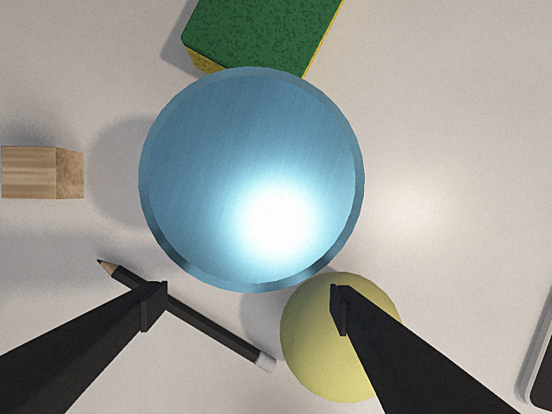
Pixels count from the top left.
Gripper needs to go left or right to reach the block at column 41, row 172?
Left.
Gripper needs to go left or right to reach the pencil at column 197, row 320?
Left.
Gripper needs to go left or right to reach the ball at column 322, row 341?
Right.
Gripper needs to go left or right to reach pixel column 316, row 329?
Right.
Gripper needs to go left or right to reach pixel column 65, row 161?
Left.
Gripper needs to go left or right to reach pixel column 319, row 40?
Right.
